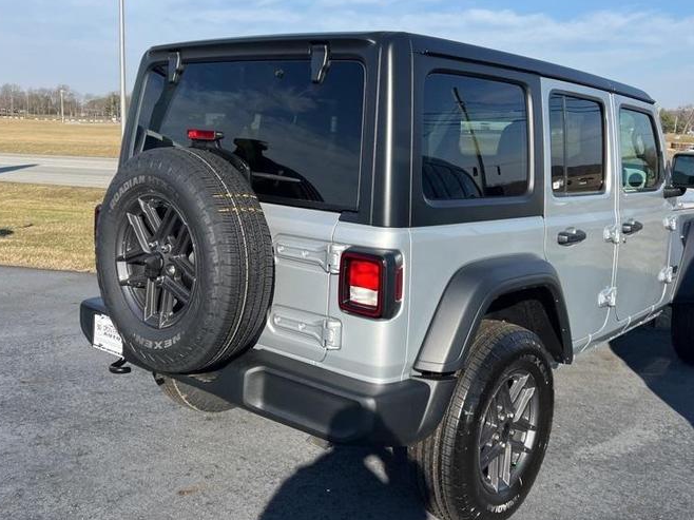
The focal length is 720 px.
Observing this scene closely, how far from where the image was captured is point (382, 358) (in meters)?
2.62

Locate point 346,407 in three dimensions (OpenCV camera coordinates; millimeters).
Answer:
(-2, 523, 2588)

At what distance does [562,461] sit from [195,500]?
187 cm

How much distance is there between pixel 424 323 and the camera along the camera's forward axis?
272cm

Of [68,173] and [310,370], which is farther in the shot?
[68,173]

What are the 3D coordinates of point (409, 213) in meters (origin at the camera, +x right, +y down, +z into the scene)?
(0.23, -0.17, 2.60)

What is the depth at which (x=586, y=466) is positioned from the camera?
12.3 ft

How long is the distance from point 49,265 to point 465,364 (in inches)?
259

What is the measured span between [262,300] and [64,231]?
8.66 meters

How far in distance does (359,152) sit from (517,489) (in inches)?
65.5

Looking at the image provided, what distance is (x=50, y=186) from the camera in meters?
17.6

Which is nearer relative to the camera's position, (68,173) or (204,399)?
(204,399)

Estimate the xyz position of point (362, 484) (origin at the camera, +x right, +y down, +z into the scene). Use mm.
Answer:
(73, 1065, 3474)

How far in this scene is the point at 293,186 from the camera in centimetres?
286

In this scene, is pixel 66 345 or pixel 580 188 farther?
pixel 66 345

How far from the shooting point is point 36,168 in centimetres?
2342

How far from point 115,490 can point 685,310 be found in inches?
161

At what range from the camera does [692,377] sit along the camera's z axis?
5225 millimetres

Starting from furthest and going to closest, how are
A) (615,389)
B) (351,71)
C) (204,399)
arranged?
(615,389), (204,399), (351,71)

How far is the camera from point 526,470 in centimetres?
326

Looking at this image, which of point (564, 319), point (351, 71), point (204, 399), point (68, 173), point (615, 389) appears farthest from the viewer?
point (68, 173)

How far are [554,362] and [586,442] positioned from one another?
74 cm

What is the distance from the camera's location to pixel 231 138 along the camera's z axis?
3.08 meters
